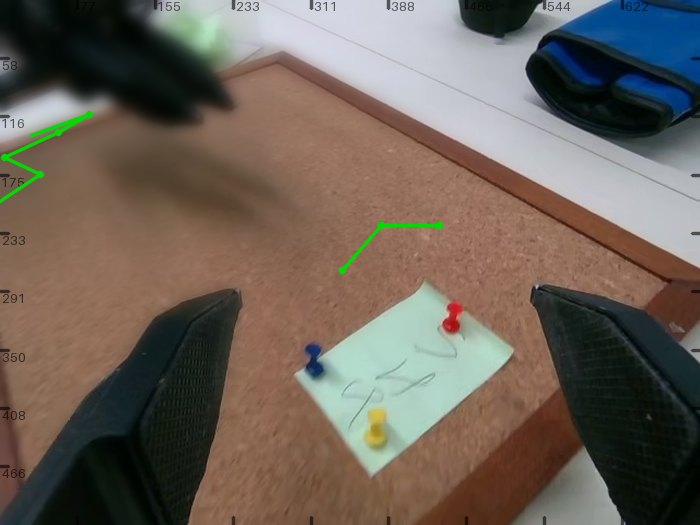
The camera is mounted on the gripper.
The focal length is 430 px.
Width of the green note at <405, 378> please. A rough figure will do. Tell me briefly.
A gripper closing on the green note at <405, 378> needs an opening of about 5 cm.

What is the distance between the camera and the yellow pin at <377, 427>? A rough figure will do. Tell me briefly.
In camera coordinates, the yellow pin at <377, 427> has a depth of 15 cm.

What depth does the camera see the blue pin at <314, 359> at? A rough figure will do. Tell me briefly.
In camera coordinates, the blue pin at <314, 359> has a depth of 17 cm.

